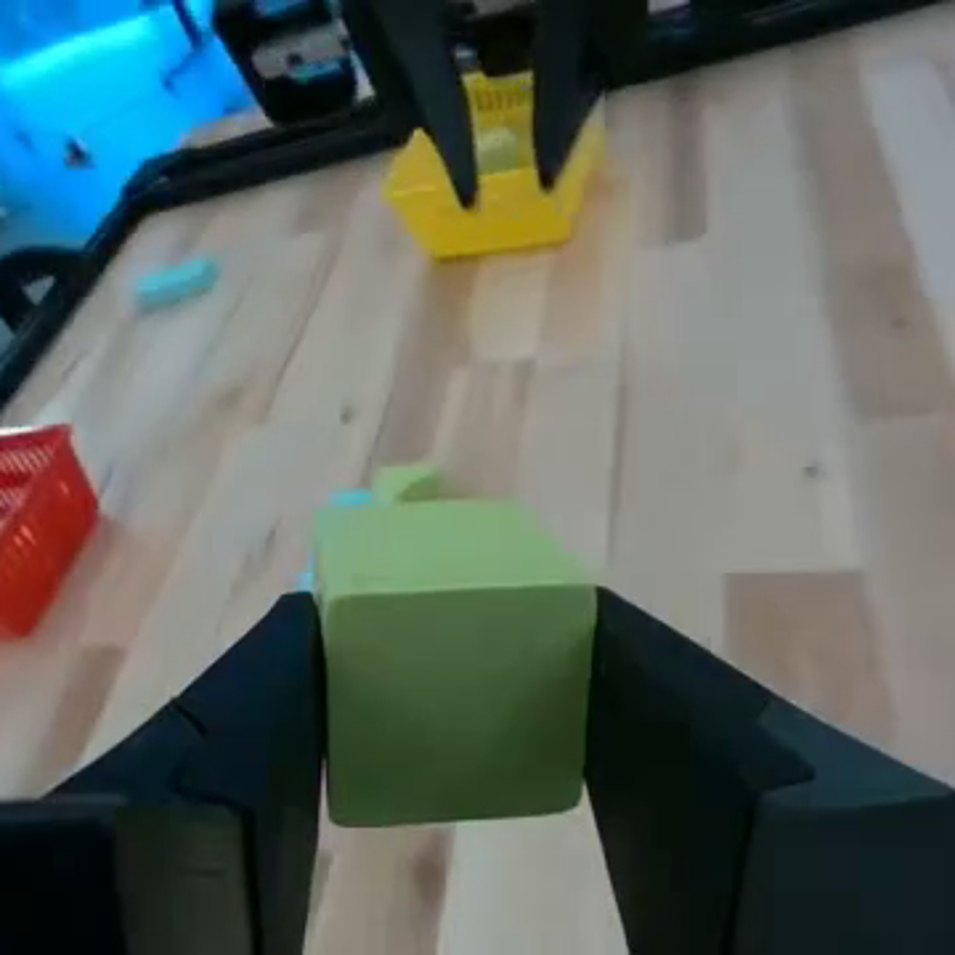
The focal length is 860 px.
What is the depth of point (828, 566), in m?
0.305
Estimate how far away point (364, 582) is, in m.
0.091
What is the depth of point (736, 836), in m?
0.063
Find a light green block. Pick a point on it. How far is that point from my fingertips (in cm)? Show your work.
Where the fingertips would meet: at (438, 637), depth: about 11.0 cm
Light green block: at (449, 659), depth: about 8.9 cm
Forward = object depth - fingertip depth = 8.9 - 11.0 = -2.1 cm
Right of the fingertips: about -0.1 cm
Down from the fingertips: about -0.1 cm
Straight-line distance = sqrt(forward^2 + right^2 + down^2) = sqrt((-2.1)^2 + (-0.1)^2 + (-0.1)^2) = 2.1 cm
